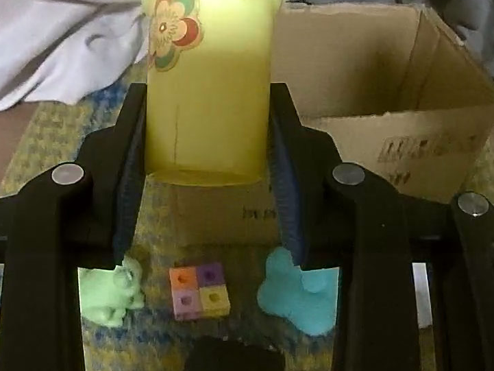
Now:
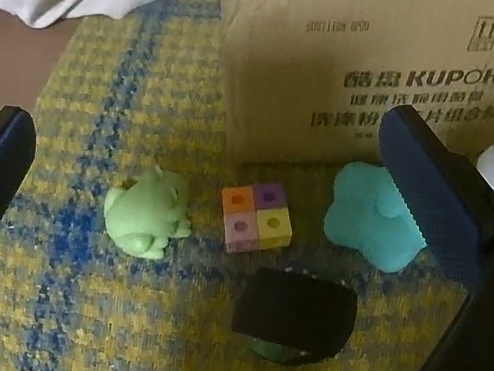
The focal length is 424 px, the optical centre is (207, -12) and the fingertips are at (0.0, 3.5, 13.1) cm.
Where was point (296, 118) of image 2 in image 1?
[230, 211]
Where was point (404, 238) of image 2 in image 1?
[326, 307]
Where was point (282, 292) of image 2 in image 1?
[222, 356]
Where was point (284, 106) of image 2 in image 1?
[219, 202]
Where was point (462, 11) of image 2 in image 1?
[371, 135]
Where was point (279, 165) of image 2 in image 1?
[219, 246]
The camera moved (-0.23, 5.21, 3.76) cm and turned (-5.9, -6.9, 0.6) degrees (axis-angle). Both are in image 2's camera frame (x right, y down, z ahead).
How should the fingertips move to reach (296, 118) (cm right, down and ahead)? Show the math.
In image 1: (230, 211)
Lens distortion: too large to triangulate
Depth ≈ 24.4 cm
Right of the camera ≈ 5.4 cm
Down from the camera ≈ 7.8 cm
Offset = (right, down, depth) − fingertips = (5.4, 7.8, 24.4) − (0.0, 3.5, 13.1) = (5.4, 4.3, 11.3) cm
Between the fingers? no
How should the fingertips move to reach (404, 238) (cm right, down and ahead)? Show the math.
In image 1: (326, 307)
Lens distortion: too large to triangulate
Depth ≈ 19.7 cm
Right of the camera ≈ 11.5 cm
Down from the camera ≈ 14.6 cm
Offset = (right, down, depth) − fingertips = (11.5, 14.6, 19.7) − (0.0, 3.5, 13.1) = (11.5, 11.1, 6.6) cm
Between the fingers? no
